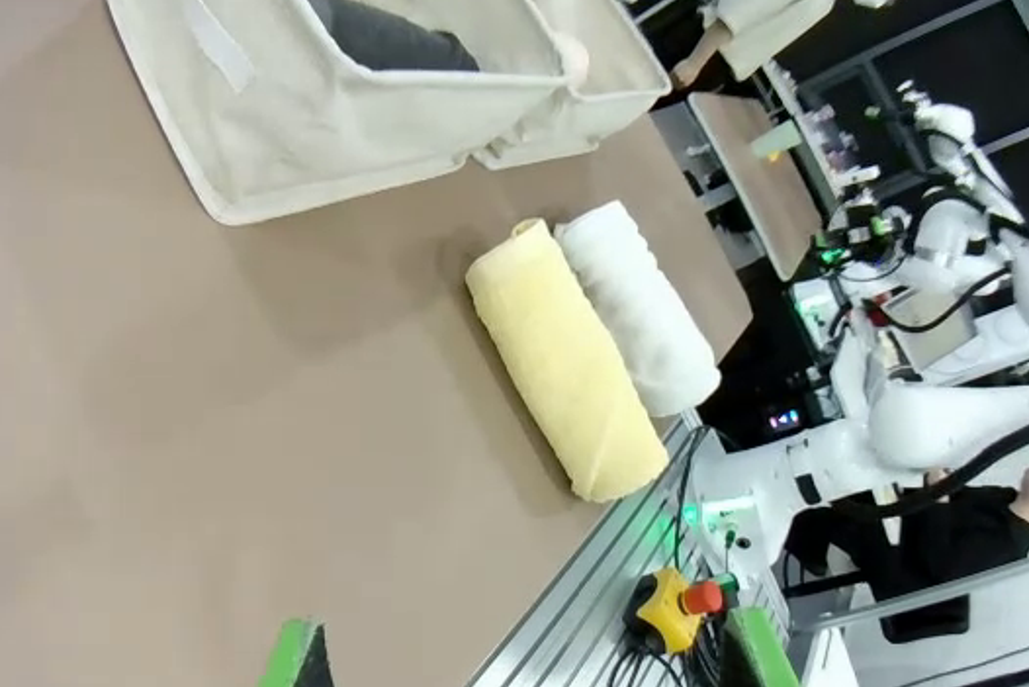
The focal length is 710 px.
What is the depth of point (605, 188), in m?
0.818
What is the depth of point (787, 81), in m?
3.476
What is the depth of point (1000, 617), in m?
2.427
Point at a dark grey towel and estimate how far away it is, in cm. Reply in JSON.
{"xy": [384, 42], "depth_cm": 43.5}
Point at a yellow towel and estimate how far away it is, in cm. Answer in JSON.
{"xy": [562, 357], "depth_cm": 51.6}
